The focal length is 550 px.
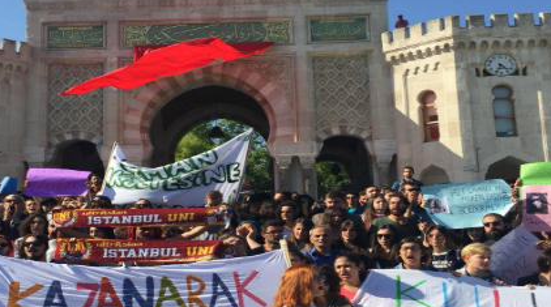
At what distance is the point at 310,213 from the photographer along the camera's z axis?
8.71 m

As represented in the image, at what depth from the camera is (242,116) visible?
24.2 meters

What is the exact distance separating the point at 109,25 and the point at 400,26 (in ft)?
32.8

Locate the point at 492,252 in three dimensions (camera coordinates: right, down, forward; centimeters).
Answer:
(234, 108, 619)

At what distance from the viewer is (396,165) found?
1872cm

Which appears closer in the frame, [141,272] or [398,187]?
[141,272]

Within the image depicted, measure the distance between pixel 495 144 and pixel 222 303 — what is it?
14.5m

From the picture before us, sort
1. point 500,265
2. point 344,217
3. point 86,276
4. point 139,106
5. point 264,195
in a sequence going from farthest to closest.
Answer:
point 139,106, point 264,195, point 344,217, point 500,265, point 86,276

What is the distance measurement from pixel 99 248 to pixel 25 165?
1412 centimetres

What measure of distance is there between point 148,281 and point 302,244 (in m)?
2.02

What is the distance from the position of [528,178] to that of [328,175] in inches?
1371

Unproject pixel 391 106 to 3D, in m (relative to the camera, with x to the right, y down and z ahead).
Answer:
(3.80, -1.56, 18.74)

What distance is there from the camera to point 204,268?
5.00 metres

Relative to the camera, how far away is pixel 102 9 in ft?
60.6

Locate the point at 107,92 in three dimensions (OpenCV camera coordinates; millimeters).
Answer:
(-5650, -2068, 18122)

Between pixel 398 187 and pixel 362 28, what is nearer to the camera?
pixel 398 187

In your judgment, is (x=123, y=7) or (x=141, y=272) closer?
(x=141, y=272)

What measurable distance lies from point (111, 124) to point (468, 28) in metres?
11.7

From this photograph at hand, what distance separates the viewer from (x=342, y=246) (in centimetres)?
657

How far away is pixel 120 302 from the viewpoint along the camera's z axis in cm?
479

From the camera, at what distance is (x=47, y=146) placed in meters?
17.7

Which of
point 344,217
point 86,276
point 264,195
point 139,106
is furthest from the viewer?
point 139,106

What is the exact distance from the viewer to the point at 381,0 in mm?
19274
